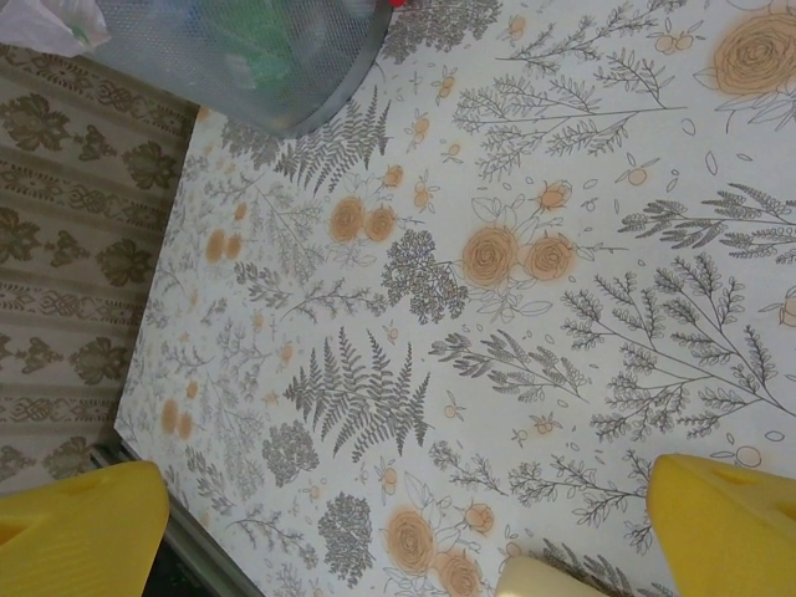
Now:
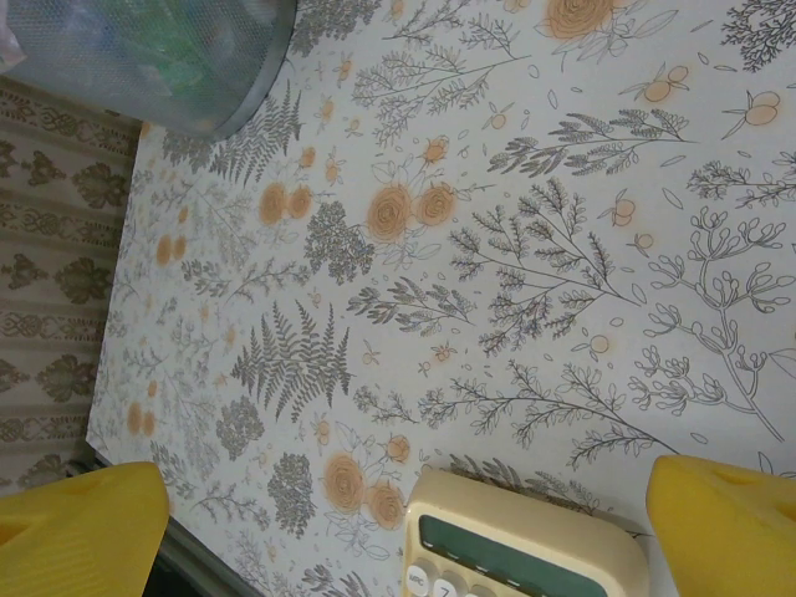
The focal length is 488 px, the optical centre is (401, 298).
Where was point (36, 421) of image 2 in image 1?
[65, 402]
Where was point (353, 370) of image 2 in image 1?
[432, 420]
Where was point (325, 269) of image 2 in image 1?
[405, 303]
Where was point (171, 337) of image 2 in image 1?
[216, 340]
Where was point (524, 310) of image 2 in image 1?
[652, 398]
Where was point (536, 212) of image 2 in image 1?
[678, 289]
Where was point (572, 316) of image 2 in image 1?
[715, 417]
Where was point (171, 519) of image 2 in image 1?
[203, 531]
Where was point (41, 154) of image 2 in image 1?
[94, 129]
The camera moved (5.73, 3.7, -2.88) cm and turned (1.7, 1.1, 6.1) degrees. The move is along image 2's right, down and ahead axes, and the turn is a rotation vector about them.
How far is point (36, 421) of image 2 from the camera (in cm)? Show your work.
Match in image 1: (65, 402)
Lens distortion: small
Corrected for the turn = (65, 402) rotated by (-1.7, -1.1, -6.1) degrees = (62, 455)
Parallax in y = 455 − 421 = 34 px
Pixels from centre = 455 − 298 = 157 px
Depth = (focal length × move down − pixels from centre × move ahead) ÷ parallax = (488 × 3.7 − 157 × (-2.88)) ÷ 34 = (1805.6 − (-452.16)) ÷ 34 = 2257.76 ÷ 34 = 66.4 cm
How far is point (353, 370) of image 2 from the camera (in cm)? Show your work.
Match in image 1: (432, 420)
Lens distortion: small
Corrected for the turn = (432, 420) rotated by (-1.7, -1.1, -6.1) degrees = (436, 432)
Parallax in x = 436 − 353 = 83 px
Pixels from centre = 436 − 401 = 35 px
Depth = (focal length × move right − pixels from centre × move ahead) ÷ parallax = (488 × 5.73 − 35 × (-2.88)) ÷ 83 = (2796.24 − (-100.8)) ÷ 83 = 2897.04 ÷ 83 = 34.9 cm
